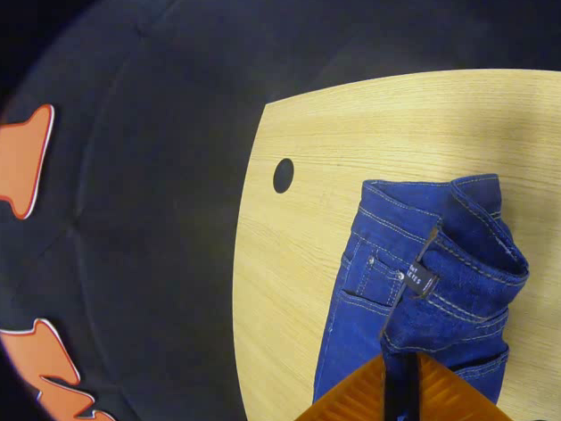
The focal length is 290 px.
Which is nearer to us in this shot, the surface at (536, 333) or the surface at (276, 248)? the surface at (536, 333)
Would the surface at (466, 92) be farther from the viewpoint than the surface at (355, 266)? no
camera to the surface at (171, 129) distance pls around 43.7 cm
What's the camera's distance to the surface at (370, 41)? around 47.5 cm
